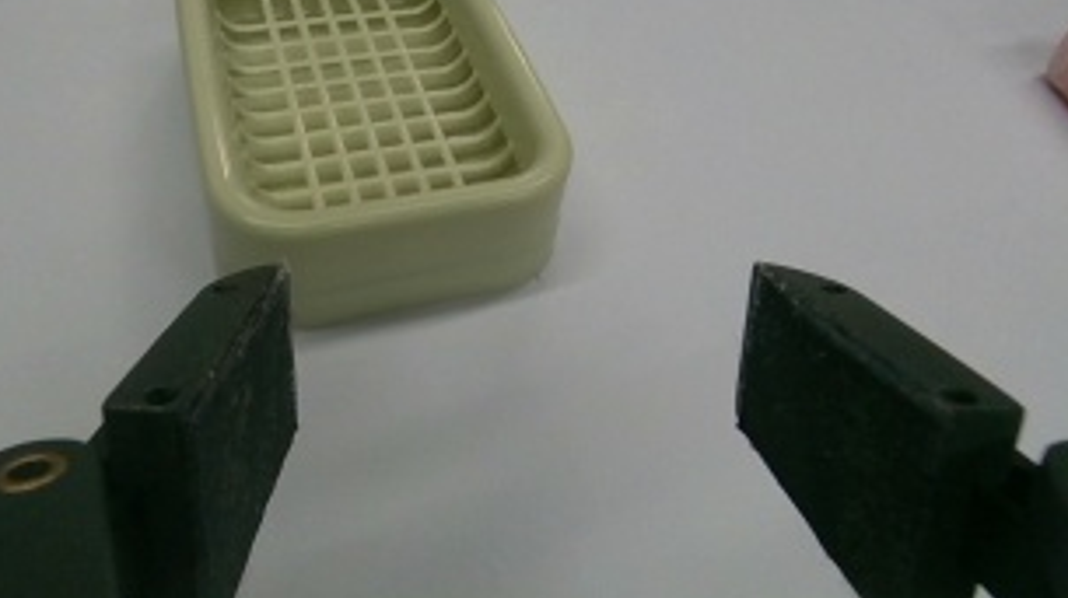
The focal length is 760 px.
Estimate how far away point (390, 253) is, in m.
0.167
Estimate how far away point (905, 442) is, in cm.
7.1
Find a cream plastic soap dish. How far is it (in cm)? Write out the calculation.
Location: (383, 134)
Opposite edges: (200, 140), (538, 80)
Size in pixels = √((538 - 200)² + (140 - 80)²) = 343 px
Actual size ≈ 8.3 cm
Distance from the camera = focal length × actual size / size in pixels = 760 × 8.3 / 343 = 18.4 cm
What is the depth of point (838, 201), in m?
0.219
